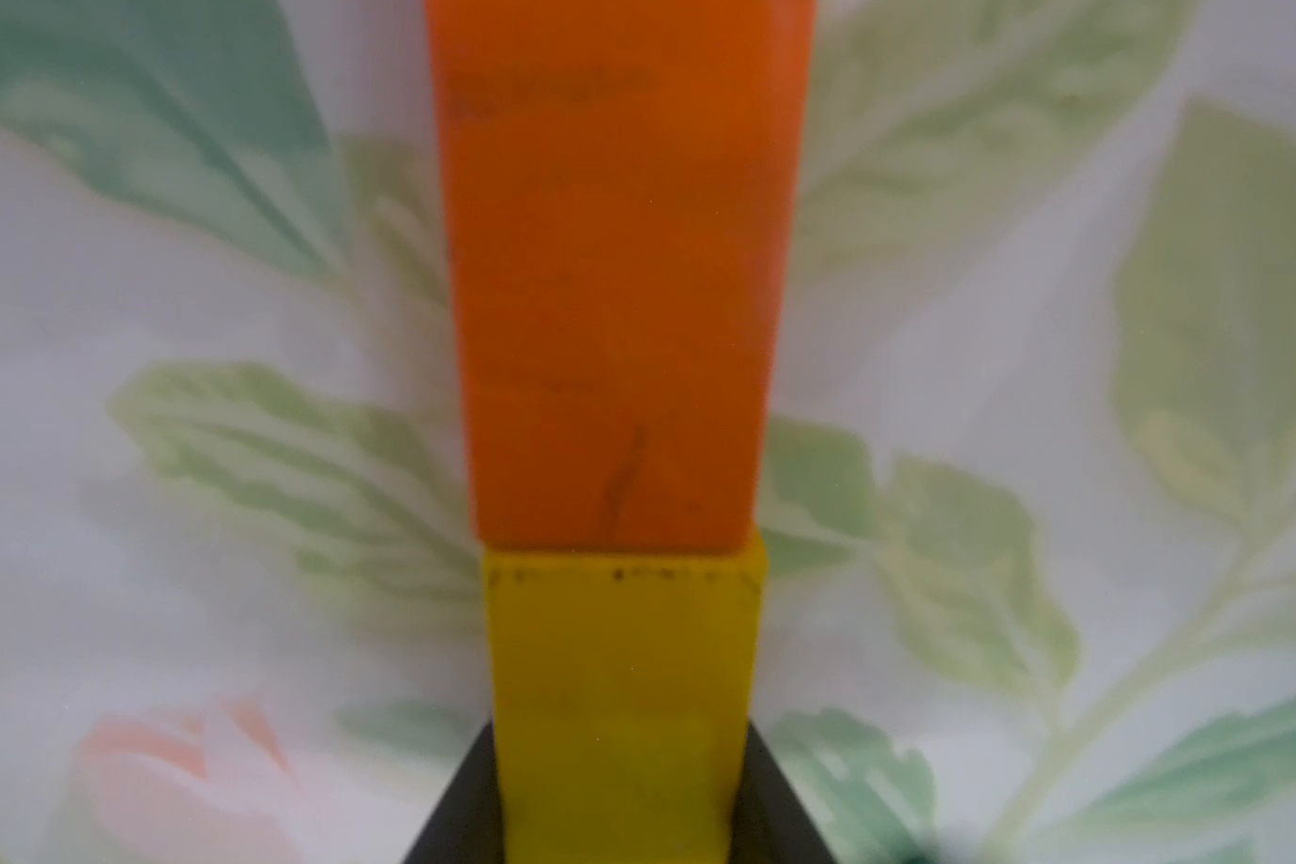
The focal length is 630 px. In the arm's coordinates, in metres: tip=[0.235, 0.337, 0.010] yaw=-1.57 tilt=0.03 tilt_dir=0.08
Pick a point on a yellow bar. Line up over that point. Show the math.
Yellow bar: pixel (624, 720)
Spot straight below the gripper: (622, 729)
Offset right in the image ≈ 0.000 m
Offset up in the image ≈ 0.019 m
Image right, in the arm's axes = (cos(yaw), sin(yaw)) = (cos(-1.57), sin(-1.57)) = (0.001, -1.000)
Image up, in the arm's axes = (-sin(yaw), cos(yaw)) = (1.000, 0.001)
Move = offset right × image right + offset up × image up = 0.000 × (0.001, -1.000) + 0.019 × (1.000, 0.001) = (0.019, 0.000) m
Goal = tip + move = (0.235, 0.337) + (0.019, 0.000) = (0.254, 0.337) m
Length of the move = √(0.019² + 0.000²) = 0.019 m
Already lined up (within 0.02 m)? 0.019 < 0.02, so yes
